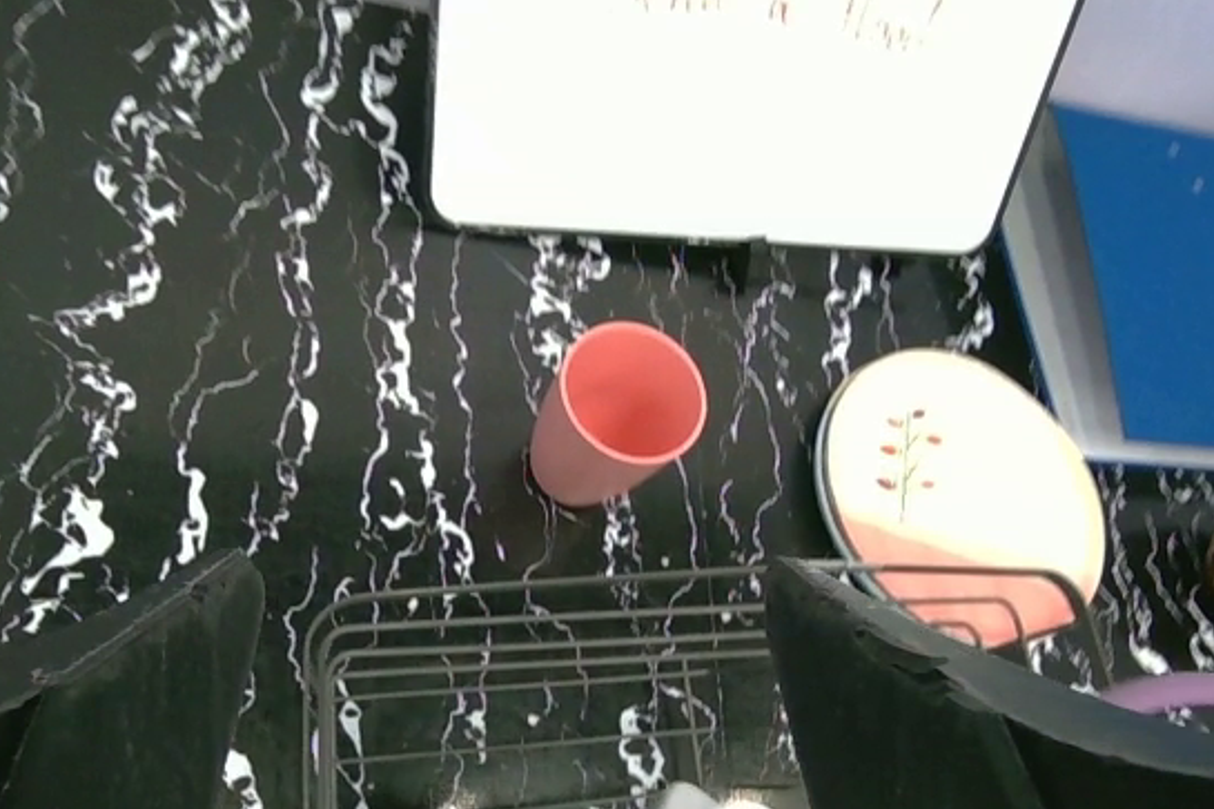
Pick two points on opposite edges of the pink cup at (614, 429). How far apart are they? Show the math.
Actual size ~ 10.7 cm
Opposite edges: (577, 503), (662, 334)
Apparent size = sqrt((662 - 577)**2 + (503 - 334)**2) = 189 px
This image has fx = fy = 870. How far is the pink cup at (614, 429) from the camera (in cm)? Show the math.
Distance = focal length * actual size / apparent size = 870 * 10.7 / 189 = 49.3 cm
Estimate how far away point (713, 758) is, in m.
0.488
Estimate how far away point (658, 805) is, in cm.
21.8
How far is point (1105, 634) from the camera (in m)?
0.594
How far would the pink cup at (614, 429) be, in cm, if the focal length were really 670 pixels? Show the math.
Distance = focal length * actual size / apparent size = 670 * 10.7 / 189 = 37.9 cm
